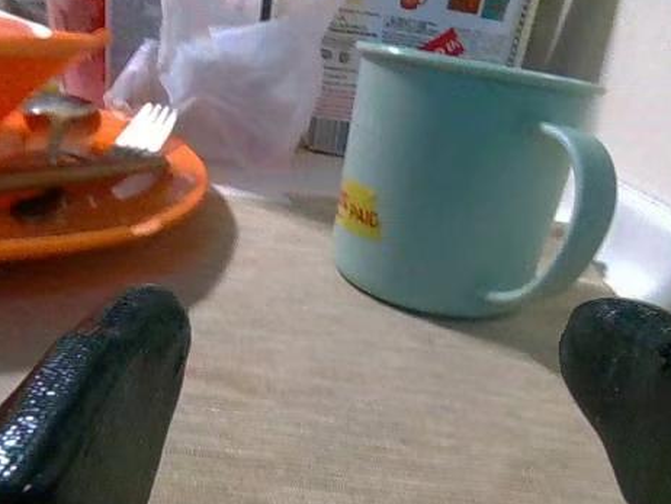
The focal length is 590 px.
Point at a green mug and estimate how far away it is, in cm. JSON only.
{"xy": [462, 148], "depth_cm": 17.4}
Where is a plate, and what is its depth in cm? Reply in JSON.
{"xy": [118, 211], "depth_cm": 22.2}
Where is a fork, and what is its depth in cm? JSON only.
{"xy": [134, 153], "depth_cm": 26.7}
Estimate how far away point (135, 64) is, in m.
0.311
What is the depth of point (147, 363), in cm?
7.9
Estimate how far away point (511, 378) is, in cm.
16.9
